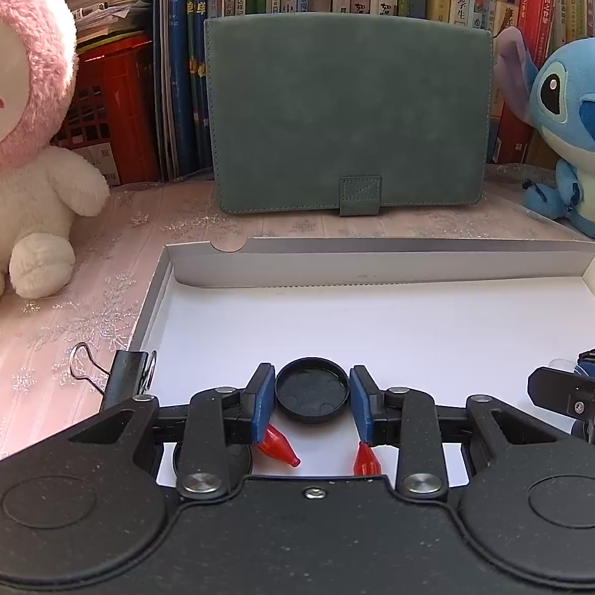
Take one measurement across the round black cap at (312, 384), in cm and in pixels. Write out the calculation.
Actual size ≈ 3.0 cm
Edge pixels: (312, 357), (312, 424)
Size in the image = 424 − 357 = 67 px
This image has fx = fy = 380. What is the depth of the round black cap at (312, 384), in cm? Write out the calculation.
Depth = focal length × actual size / size in the image = 380 × 3.0 / 67 = 17.0 cm
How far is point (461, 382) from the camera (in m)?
0.176
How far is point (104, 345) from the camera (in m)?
0.184
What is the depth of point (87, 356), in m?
0.177
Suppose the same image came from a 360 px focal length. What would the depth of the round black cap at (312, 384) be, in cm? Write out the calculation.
Depth = focal length × actual size / size in the image = 360 × 3.0 / 67 = 16.1 cm
